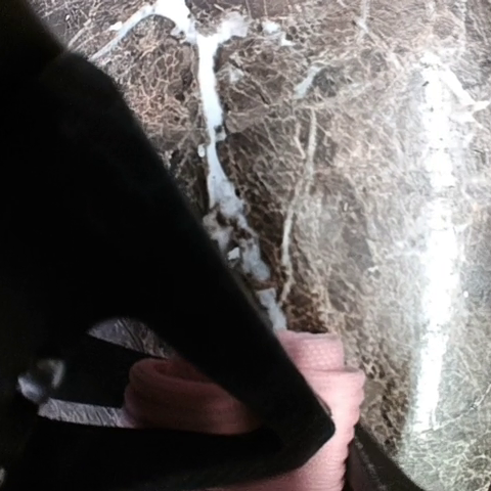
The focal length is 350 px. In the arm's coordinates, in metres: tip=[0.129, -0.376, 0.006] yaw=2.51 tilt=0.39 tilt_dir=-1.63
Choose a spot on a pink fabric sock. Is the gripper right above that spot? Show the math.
Pink fabric sock: at (169, 394)
Spot straight below the gripper: (263, 410)
Gap right in the image: about -0.008 m
Gap up in the image: about 0.030 m
Image right, in the arm's axes = (cos(yaw), sin(yaw)) = (cos(2.51), sin(2.51)) = (-0.807, 0.590)
Image up, in the arm's axes = (-sin(yaw), cos(yaw)) = (-0.590, -0.807)
Move = gap right * image right + gap up * image up = -0.008 * (-0.807, 0.590) + 0.030 * (-0.590, -0.807) = (-0.011, -0.029) m
Goal = tip + move = (0.129, -0.376) + (-0.011, -0.029) = (0.118, -0.405) m
Distance to move = sqrt((-0.011)^2 + (-0.029)^2) = 0.031 m
Lined up (within 0.02 m)? 0.031 >= 0.02, so no
